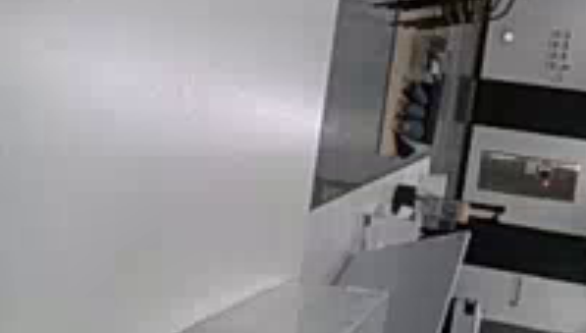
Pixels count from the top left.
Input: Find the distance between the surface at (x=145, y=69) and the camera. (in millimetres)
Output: 329 millimetres
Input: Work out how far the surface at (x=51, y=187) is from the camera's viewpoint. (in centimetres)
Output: 28.2 centimetres
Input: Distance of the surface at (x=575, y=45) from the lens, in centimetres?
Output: 792.8 centimetres
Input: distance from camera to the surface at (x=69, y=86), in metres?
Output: 0.283 metres
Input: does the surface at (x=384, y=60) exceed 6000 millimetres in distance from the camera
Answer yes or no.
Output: No
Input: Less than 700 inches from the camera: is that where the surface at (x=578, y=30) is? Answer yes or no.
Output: Yes
